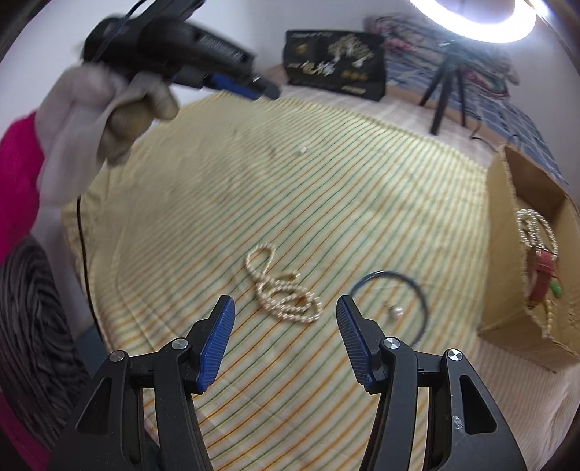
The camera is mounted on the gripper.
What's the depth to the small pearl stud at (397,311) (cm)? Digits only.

15.4

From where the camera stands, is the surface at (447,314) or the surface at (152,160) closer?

surface at (447,314)

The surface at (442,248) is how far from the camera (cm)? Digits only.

18.0

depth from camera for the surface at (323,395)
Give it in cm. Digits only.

12.6

